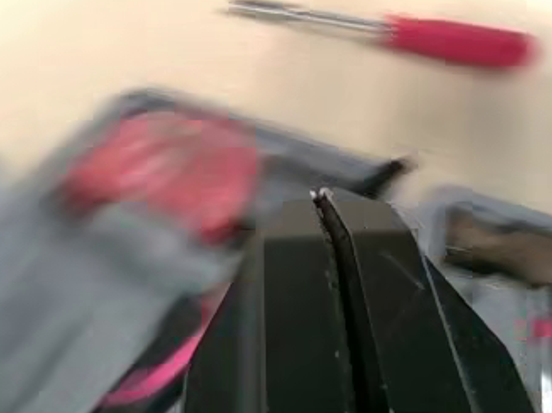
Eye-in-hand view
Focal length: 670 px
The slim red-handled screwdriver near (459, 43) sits 36.5 cm from the camera.
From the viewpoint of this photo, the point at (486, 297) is 22.2 cm away.
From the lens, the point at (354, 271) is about 7.2 cm away.
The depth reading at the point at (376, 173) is 25.1 cm.
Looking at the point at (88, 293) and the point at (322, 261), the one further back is the point at (88, 293).
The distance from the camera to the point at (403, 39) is 36.7 cm.
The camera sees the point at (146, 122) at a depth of 25.1 cm.
